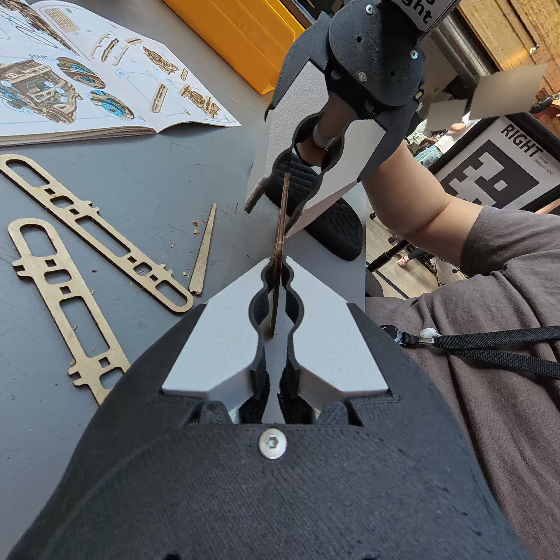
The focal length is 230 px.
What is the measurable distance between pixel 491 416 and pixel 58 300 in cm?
34.3

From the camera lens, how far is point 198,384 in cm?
6.6

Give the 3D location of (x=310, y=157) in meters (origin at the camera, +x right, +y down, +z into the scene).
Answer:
(0.029, -0.117, 0.224)

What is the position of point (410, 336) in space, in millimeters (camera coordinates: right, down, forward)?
(159, 69, 285)

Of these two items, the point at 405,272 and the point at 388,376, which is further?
the point at 405,272

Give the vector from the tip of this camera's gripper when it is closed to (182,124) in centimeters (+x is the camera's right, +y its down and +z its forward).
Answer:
(-10.2, -15.0, 9.5)

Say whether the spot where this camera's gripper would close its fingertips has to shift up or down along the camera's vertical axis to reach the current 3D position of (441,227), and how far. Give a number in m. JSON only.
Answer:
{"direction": "up", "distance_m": 0.067}

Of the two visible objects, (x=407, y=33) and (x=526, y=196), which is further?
(x=526, y=196)

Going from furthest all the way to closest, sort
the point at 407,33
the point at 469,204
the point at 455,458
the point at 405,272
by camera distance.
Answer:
the point at 405,272 → the point at 469,204 → the point at 407,33 → the point at 455,458

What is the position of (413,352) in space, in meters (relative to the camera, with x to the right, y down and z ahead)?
(0.160, 0.087, 0.282)

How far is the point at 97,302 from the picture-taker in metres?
0.123

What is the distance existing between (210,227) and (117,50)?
20.4 cm

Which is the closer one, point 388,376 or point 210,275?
point 388,376

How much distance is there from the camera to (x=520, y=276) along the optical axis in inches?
11.10

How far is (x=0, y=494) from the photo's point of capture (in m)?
0.079

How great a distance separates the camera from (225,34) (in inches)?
15.38

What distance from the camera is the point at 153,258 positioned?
154 millimetres

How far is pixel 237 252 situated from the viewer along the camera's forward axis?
0.664ft

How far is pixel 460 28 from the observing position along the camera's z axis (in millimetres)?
4636

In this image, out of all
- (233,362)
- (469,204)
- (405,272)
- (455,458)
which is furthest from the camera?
(405,272)

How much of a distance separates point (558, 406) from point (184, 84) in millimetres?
505

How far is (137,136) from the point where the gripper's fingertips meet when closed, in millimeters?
170

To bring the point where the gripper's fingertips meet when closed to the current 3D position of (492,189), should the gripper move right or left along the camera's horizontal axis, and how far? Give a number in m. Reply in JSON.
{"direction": "right", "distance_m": 0.530}

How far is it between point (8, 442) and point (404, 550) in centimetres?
12.9

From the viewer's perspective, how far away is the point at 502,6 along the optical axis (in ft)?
14.353

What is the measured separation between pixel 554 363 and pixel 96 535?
1.078ft

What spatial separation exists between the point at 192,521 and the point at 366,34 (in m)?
0.244
